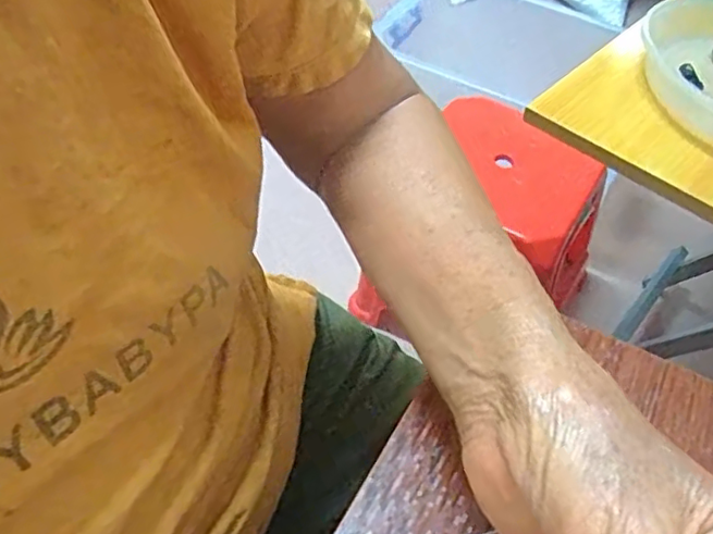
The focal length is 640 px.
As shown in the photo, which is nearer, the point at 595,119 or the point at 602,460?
the point at 602,460

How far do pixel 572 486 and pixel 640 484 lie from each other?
1.9 cm

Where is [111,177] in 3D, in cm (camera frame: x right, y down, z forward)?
(-7.5, -2.8, 22.3)

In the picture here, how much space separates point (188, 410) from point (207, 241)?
0.071m

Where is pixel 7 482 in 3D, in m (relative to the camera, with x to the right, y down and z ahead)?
(-0.105, 0.067, 0.225)

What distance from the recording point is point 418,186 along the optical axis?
0.281 m

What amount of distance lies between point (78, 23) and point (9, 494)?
14.6 centimetres

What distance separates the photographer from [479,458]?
7.77 inches

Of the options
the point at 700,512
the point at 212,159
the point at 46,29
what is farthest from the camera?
the point at 212,159

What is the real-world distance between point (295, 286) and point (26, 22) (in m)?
0.290

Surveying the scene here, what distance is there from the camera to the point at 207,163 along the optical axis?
25.8 cm

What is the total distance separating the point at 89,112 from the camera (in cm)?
21.2

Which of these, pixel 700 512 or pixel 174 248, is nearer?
pixel 700 512

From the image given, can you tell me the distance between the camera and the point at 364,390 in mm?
452

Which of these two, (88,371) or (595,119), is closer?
(88,371)

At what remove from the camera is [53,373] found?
224mm

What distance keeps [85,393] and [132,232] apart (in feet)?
0.184

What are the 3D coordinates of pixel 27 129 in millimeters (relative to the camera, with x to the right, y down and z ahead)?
(-87, -37, 196)

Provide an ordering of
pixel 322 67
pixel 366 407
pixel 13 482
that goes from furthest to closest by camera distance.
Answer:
1. pixel 366 407
2. pixel 322 67
3. pixel 13 482

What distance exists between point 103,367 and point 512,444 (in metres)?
0.141

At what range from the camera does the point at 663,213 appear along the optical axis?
4.040 feet

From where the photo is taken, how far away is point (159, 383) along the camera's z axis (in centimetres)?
26.0

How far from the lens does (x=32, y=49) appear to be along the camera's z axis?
0.193 metres
